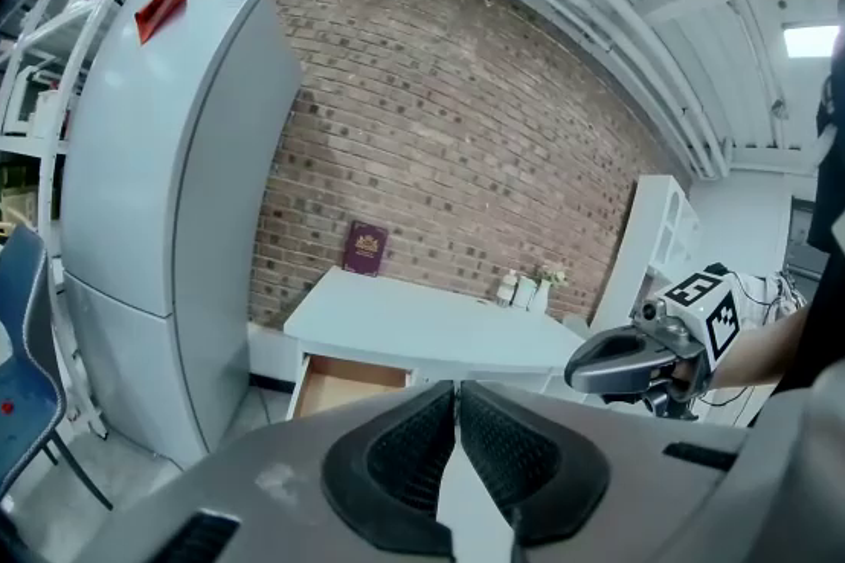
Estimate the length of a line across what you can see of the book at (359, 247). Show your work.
Physical size ≈ 17.2 cm
Edges: (344, 244), (383, 253)
Size in pixels = sqrt((383 - 344)^2 + (253 - 244)^2) = 40 px
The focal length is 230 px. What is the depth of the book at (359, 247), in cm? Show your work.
Distance = focal length * physical size / size in pixels = 230 * 17.2 / 40 = 98.9 cm
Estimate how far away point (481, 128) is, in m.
1.026
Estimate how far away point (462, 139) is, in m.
1.013
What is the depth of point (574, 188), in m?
1.278
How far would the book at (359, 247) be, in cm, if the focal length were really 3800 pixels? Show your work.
Distance = focal length * physical size / size in pixels = 3800 * 17.2 / 40 = 1634.0 cm
